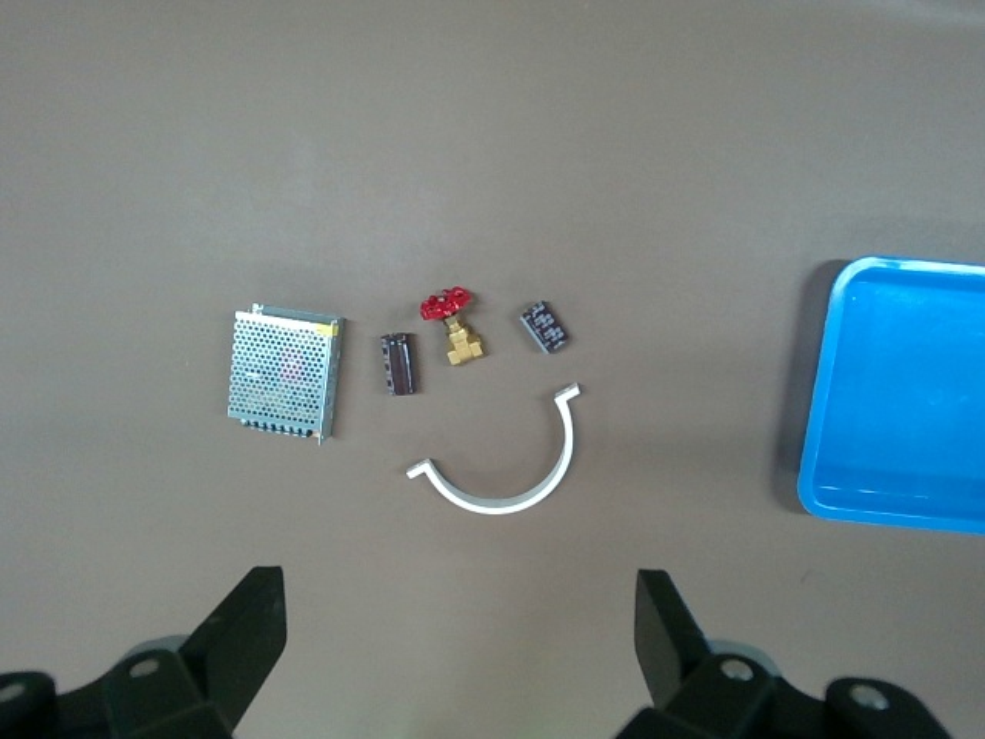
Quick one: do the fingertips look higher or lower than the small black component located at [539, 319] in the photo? The fingertips are lower in the photo.
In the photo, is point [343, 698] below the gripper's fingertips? Yes.
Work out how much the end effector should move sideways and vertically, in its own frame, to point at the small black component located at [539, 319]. The alignment correction needed for the small black component located at [539, 319] in the gripper's frame is 5.1 cm right and 8.0 cm up.
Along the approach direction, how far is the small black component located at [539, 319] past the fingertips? Around 44.0 cm to go.
